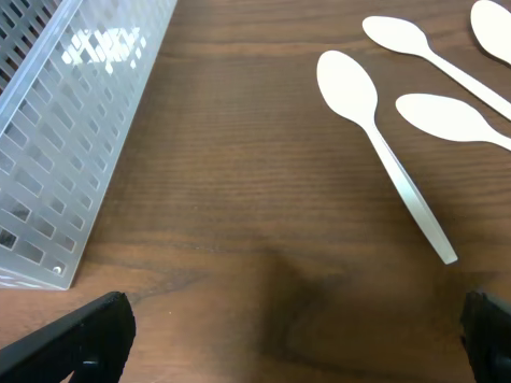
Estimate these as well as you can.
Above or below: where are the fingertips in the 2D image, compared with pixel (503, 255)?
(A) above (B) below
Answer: B
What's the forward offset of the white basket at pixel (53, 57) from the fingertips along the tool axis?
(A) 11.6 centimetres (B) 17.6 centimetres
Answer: A
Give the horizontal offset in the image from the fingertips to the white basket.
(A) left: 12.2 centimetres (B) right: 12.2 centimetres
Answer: A
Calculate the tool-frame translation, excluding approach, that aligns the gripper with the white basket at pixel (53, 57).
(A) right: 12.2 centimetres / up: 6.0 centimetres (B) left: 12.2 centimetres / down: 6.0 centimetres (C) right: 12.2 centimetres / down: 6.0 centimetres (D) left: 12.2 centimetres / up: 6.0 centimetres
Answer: D
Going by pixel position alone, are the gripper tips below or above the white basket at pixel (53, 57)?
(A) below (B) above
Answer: A
